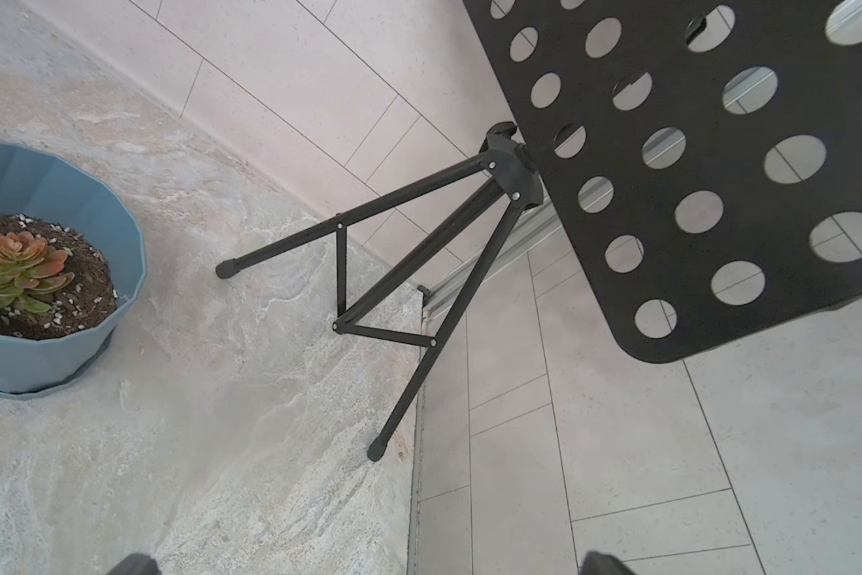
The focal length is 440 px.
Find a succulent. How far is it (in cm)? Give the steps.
Position in the image: (12, 262)
Edges: (7, 306), (13, 234)
Apparent size = √((13 - 7)² + (306 - 234)²) = 72 px
Actual size ≈ 4.6 cm
Distance = focal length · actual size / apparent size = 440 · 4.6 / 72 = 28.1 cm
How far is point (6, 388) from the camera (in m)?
0.315
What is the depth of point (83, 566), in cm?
32.0
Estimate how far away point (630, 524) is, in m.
0.374
